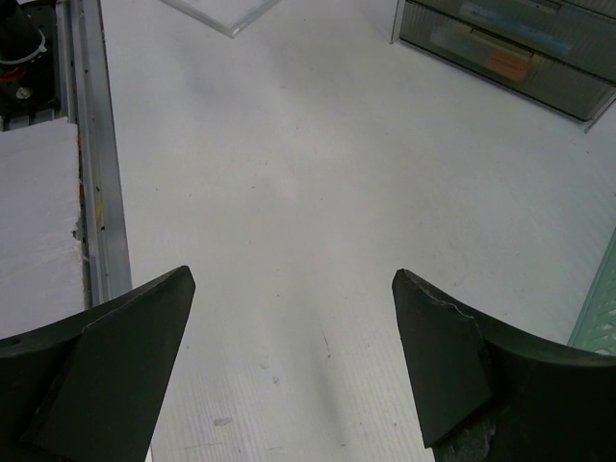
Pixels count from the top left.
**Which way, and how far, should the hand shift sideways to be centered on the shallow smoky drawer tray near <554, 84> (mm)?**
right: 265 mm

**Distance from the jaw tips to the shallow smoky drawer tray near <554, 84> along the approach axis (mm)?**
approximately 294 mm

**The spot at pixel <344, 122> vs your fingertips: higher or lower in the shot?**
higher

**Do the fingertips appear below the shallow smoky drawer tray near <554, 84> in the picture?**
yes

